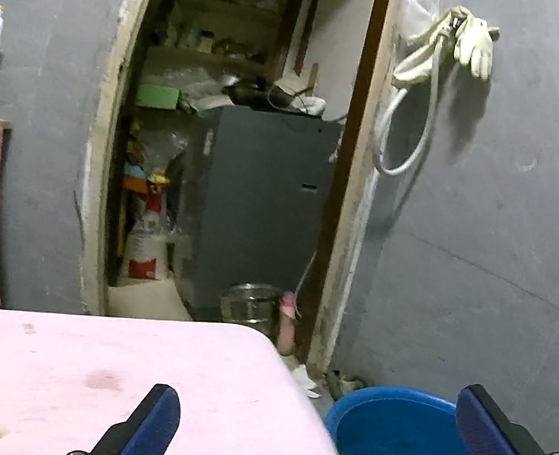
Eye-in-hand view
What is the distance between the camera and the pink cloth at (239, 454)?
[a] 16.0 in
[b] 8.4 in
b
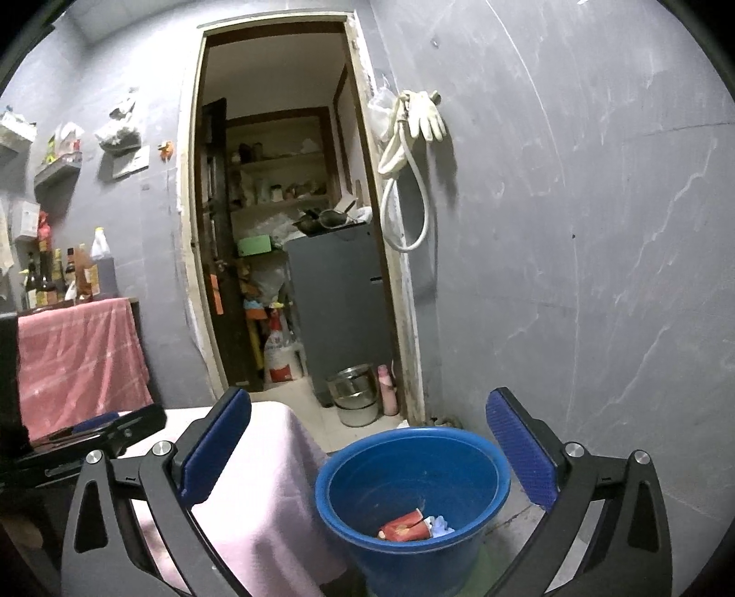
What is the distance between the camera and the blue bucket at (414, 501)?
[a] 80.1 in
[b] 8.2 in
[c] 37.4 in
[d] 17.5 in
d
